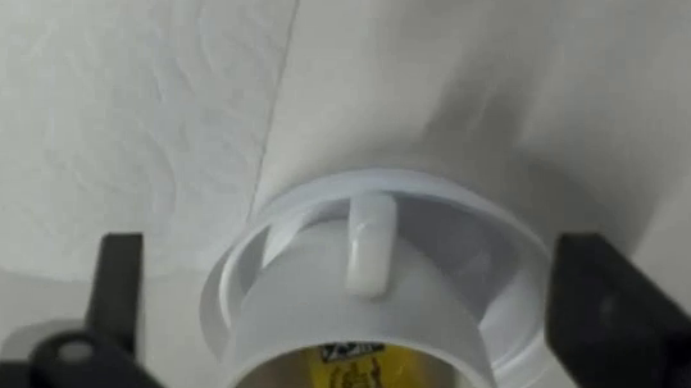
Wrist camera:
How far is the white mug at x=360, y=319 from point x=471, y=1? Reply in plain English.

The 3D distance between the white mug at x=360, y=319 and point x=471, y=1 comes to 0.071 m.

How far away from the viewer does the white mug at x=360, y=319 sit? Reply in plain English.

The depth of the white mug at x=360, y=319 is 0.201 m.

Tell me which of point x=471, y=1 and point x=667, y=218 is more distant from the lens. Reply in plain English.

Between point x=471, y=1 and point x=667, y=218, the greater distance from the camera belongs to point x=667, y=218.

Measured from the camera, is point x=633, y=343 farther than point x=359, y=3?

no

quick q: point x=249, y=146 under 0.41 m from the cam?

yes

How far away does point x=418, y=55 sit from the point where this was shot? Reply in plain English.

The camera depth at point x=418, y=55 is 0.212 m.

